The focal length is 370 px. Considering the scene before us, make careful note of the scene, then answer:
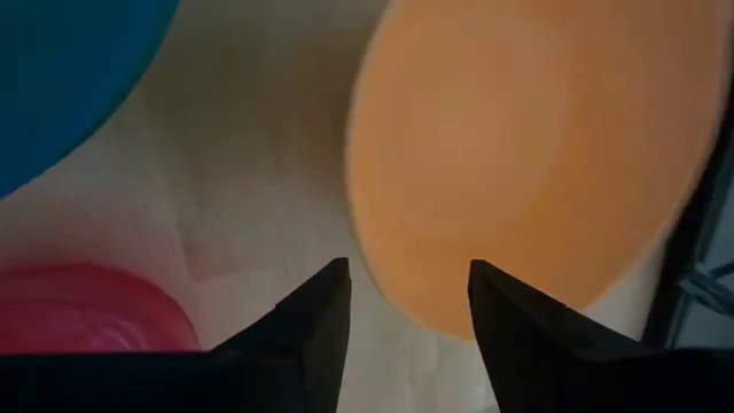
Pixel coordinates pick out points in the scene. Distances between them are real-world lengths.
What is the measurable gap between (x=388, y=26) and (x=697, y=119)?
14.8 centimetres

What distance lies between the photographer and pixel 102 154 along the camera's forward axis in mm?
140

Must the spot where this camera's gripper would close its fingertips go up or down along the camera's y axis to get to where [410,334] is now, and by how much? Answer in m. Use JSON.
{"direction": "down", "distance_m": 0.060}

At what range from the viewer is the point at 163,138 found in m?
0.14

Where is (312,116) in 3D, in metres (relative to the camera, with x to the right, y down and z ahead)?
(-0.025, -0.040, 0.163)

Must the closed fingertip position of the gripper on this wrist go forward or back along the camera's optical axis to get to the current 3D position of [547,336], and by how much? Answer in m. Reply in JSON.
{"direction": "back", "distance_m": 0.048}

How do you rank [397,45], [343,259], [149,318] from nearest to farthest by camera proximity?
1. [343,259]
2. [149,318]
3. [397,45]

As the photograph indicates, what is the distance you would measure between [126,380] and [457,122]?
0.581 ft

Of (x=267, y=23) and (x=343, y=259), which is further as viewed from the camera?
(x=267, y=23)

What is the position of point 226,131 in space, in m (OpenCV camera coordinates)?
(-0.059, -0.032, 0.152)

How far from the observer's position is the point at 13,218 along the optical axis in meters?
0.14

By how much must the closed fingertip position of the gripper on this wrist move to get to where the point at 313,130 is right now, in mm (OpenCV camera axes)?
(-36, -53, 56)

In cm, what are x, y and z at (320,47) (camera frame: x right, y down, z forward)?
(-2.1, -6.7, 15.4)

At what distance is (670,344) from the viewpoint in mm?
340

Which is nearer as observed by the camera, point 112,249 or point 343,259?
point 343,259

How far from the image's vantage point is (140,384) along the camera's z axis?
0.120ft

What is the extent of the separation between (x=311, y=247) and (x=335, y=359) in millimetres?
105

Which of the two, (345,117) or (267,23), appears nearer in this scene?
(267,23)

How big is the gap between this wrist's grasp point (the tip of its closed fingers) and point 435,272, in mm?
83

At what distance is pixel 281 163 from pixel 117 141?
0.204ft

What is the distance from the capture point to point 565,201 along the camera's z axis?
20.7 centimetres

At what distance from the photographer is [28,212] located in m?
0.14

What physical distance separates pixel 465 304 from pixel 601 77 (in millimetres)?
136

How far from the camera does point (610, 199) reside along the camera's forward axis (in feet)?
0.64

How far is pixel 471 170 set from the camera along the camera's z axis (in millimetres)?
201

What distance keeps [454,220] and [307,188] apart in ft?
0.28

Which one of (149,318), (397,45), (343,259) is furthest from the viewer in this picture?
(397,45)
